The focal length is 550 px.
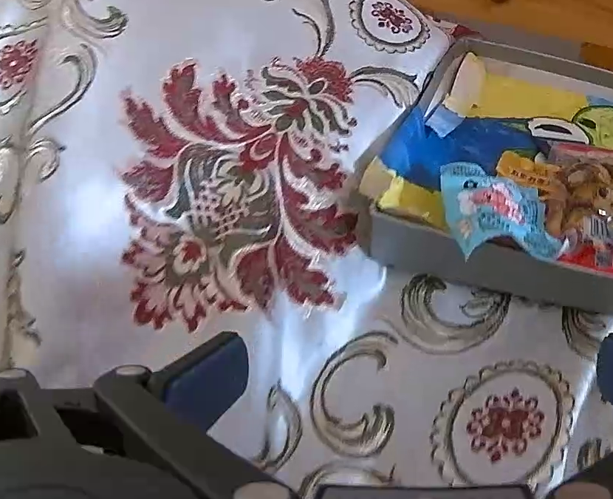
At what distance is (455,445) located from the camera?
0.235 metres

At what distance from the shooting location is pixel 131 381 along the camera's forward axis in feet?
0.317

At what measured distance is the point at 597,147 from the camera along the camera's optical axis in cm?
34.7

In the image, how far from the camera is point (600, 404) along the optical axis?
9.24 inches

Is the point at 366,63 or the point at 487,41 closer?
the point at 366,63

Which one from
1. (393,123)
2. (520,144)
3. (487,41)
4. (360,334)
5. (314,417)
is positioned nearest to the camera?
(314,417)

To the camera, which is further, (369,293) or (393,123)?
(393,123)

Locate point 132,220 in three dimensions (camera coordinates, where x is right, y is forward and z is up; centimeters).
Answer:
(-8.9, 27.0, 1.3)

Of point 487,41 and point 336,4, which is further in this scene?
point 487,41

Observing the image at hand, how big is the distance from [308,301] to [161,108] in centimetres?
13.9

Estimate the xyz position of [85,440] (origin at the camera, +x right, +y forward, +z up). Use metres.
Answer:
(-0.041, 0.089, -0.034)

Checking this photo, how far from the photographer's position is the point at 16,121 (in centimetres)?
29.5

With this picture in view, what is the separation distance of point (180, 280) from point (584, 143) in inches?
12.40

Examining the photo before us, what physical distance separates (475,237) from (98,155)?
19.6cm

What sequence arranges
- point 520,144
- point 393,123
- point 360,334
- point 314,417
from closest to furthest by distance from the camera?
point 314,417
point 360,334
point 393,123
point 520,144

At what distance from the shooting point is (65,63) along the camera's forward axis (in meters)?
0.283

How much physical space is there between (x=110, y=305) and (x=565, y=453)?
218mm

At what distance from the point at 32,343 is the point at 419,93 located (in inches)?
11.57

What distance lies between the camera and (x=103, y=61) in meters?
0.298

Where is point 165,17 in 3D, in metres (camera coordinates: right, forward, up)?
(-0.098, 0.329, 0.147)

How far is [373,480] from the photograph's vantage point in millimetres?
235

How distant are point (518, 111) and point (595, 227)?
6.97 inches

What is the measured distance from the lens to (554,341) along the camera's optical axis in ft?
0.879
